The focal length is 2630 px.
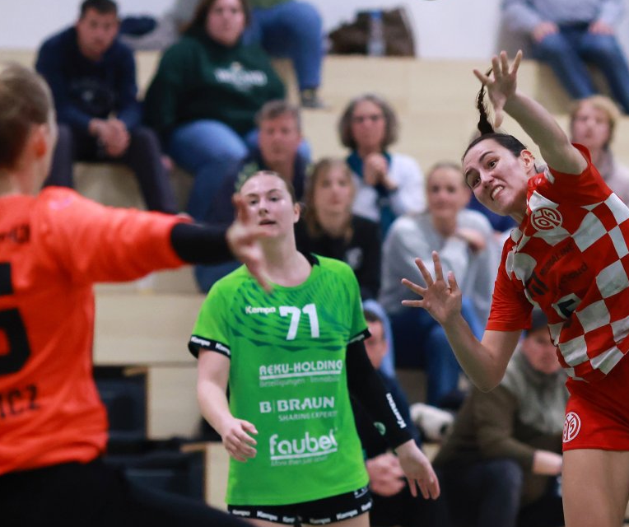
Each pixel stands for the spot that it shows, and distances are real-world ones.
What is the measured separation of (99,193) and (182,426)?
2667 millimetres

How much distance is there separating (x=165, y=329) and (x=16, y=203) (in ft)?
24.2

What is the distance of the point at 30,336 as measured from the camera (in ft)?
17.0

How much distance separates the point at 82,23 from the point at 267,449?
266 inches

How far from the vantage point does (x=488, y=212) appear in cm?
1492

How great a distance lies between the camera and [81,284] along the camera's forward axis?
17.2 feet

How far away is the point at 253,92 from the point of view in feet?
48.7

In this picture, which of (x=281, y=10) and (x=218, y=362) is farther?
(x=281, y=10)

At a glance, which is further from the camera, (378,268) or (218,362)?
(378,268)

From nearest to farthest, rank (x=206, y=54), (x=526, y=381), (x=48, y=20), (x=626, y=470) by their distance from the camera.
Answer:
(x=626, y=470) → (x=526, y=381) → (x=206, y=54) → (x=48, y=20)

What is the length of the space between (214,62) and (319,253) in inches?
123

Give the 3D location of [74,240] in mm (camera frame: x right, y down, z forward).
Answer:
(-466, -44, 5108)

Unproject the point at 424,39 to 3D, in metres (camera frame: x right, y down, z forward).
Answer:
(0.79, -1.61, 18.87)

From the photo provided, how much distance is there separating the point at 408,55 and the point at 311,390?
9.49m

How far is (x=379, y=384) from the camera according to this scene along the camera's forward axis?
27.2 feet

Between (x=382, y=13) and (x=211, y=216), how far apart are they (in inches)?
185

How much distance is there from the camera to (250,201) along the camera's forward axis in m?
8.17

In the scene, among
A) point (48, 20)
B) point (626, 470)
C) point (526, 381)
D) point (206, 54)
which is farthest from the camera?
point (48, 20)

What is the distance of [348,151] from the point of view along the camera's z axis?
15.4 metres

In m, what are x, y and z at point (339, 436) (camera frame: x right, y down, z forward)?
(0.08, 0.53, 8.06)

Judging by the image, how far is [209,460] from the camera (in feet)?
36.5

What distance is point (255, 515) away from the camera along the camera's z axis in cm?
803
